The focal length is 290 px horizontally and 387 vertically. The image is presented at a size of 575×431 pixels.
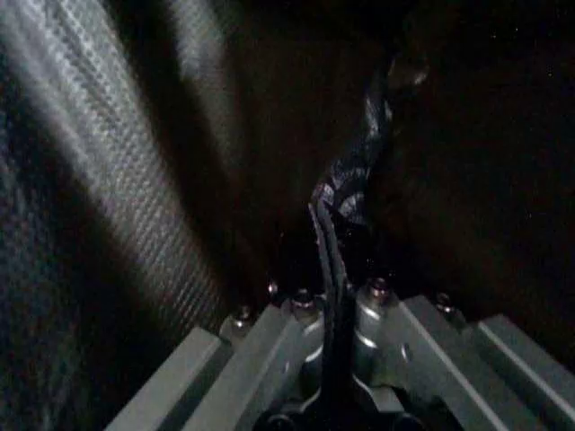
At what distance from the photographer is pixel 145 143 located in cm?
12.4

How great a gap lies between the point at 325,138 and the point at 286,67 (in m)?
0.034

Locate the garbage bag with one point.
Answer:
(355,179)

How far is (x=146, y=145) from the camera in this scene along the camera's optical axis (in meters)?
0.124

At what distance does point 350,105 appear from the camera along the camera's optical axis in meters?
0.156

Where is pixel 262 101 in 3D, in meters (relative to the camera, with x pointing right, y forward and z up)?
(-0.010, 0.146, 0.044)

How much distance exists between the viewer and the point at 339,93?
0.155 m

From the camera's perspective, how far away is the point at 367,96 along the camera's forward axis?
158 millimetres

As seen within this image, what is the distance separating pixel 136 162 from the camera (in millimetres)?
123

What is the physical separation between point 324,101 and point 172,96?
2.97 inches

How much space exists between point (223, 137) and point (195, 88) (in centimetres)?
2.1

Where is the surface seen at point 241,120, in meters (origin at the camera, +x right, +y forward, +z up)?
(-0.020, 0.144, 0.036)

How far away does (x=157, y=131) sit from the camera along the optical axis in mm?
126

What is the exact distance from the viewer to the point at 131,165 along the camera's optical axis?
0.402 ft
